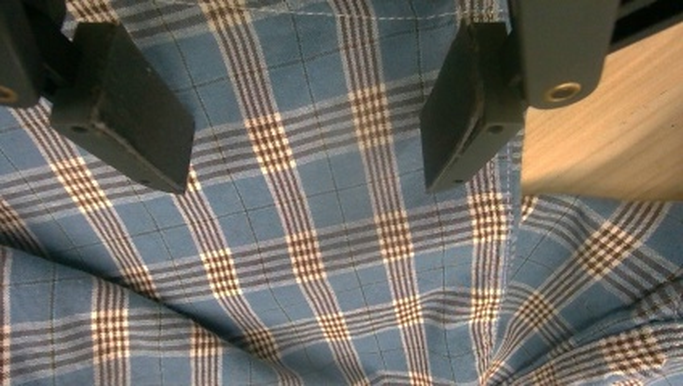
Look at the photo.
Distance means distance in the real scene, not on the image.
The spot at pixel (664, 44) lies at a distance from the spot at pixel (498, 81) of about one hundred thirty-nine millimetres.
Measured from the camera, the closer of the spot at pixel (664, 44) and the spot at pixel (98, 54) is the spot at pixel (98, 54).
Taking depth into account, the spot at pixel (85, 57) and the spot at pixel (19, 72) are twelve millimetres apart.
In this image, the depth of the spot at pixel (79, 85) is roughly sixty-two millimetres.
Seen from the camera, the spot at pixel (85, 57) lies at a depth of sixty-four millimetres.
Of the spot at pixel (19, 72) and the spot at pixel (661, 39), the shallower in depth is the spot at pixel (19, 72).
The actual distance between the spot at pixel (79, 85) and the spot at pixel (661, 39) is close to two hundred two millimetres.
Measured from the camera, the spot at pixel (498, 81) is sixty-six millimetres away.
